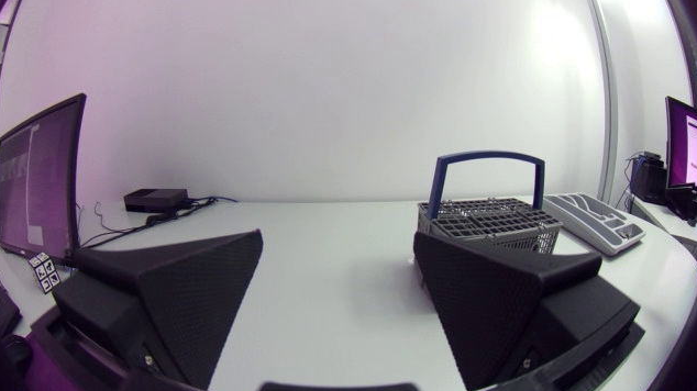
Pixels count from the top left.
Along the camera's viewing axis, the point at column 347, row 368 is 229 millimeters out.
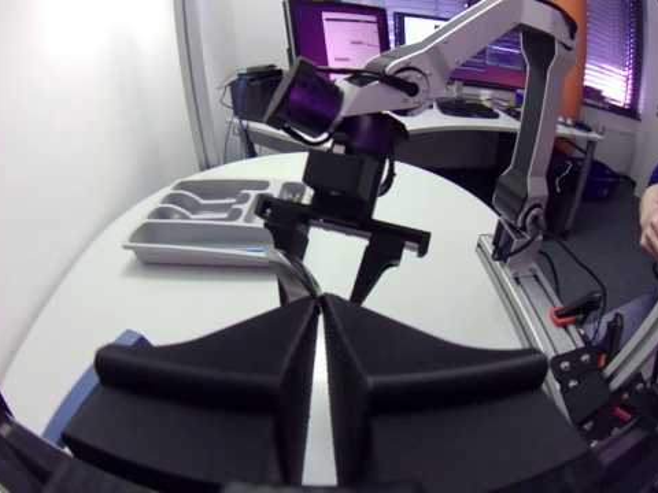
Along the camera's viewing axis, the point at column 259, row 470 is 29 millimeters out.
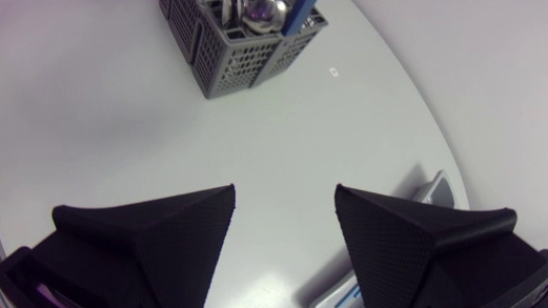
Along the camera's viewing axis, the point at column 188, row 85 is 294 millimeters out.
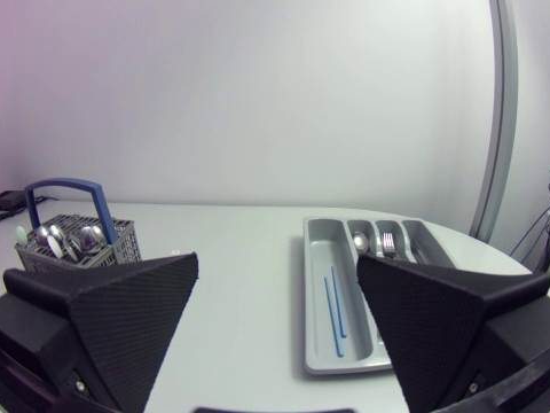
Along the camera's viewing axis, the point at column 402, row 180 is 751 millimeters out.
